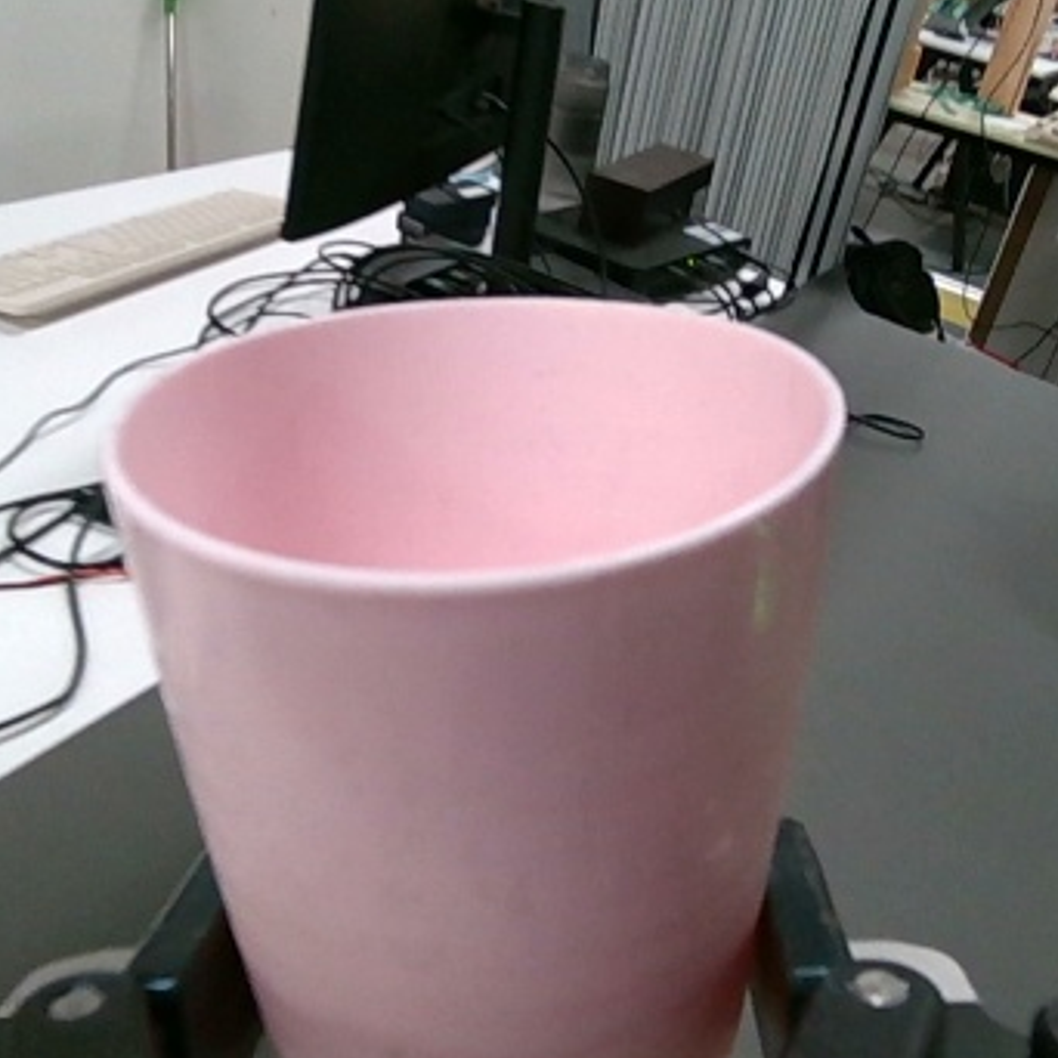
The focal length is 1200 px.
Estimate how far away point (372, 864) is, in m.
0.098
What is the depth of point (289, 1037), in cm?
12.1
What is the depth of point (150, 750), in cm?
65.3
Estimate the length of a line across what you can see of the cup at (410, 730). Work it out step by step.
Actual size ~ 5.6 cm
Endpoints: (161, 694), (782, 786)
Size in the image = sqrt((782 - 161)**2 + (786 - 694)**2) = 628 px
